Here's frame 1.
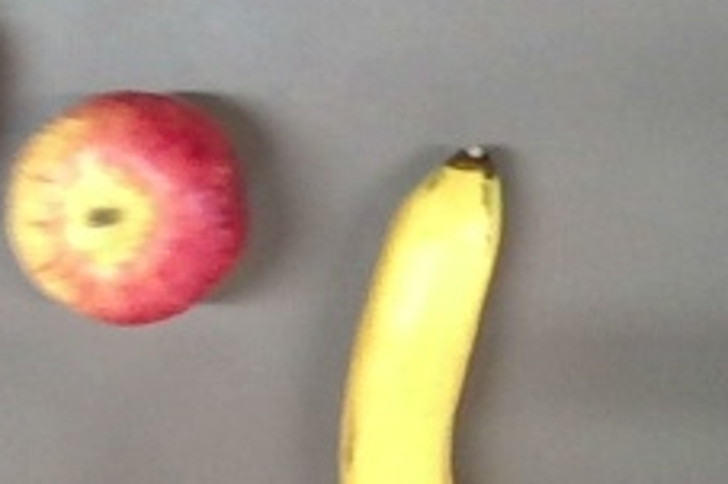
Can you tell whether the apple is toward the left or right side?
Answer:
left
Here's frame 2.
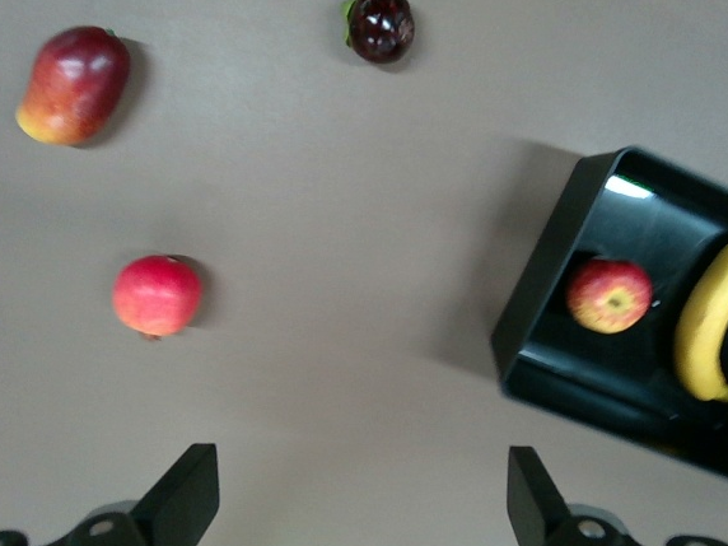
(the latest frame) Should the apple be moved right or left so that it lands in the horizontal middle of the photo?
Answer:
left
